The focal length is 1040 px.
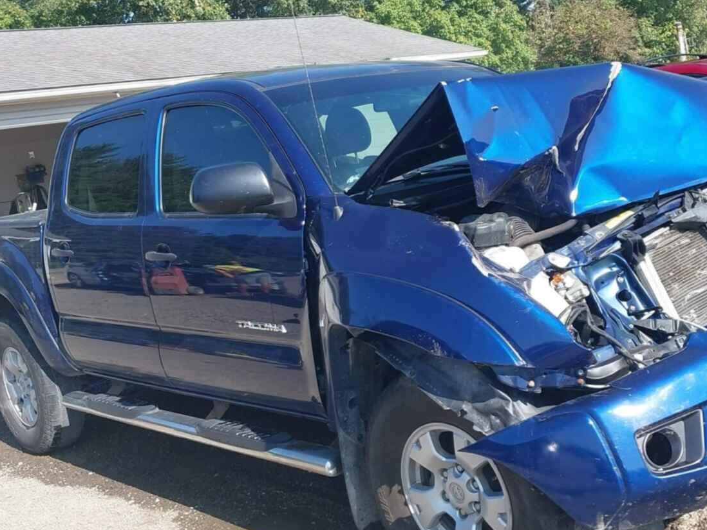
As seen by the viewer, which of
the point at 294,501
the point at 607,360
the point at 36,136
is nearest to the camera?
the point at 607,360

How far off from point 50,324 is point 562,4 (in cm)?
3090

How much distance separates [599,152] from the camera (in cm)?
369

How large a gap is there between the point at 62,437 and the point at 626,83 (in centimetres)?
434

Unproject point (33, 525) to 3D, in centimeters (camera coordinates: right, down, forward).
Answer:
(-169, 138, 565)

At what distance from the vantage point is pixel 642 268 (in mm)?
3628

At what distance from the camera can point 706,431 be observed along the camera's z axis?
10.5 ft

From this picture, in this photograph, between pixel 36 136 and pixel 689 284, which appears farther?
pixel 36 136

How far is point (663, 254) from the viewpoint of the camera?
3.74 metres

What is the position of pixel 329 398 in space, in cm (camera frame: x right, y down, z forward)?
(-10, 54, 422)

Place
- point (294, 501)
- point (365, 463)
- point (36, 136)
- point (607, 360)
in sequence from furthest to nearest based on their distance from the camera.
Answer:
point (36, 136), point (294, 501), point (365, 463), point (607, 360)

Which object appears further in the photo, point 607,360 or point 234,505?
point 234,505

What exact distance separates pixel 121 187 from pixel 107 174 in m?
0.21

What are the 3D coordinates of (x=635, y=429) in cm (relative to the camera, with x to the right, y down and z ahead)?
(87, 51, 316)

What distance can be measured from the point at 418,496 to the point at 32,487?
10.8 ft

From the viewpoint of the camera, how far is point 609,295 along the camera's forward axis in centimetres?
359

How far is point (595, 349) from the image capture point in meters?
3.31

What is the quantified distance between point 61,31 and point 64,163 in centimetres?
1692

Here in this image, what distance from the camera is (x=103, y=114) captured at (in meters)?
5.93

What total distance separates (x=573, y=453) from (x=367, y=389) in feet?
3.56

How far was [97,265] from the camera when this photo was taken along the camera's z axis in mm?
5646

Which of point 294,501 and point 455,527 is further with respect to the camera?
point 294,501

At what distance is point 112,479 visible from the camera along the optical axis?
626 centimetres
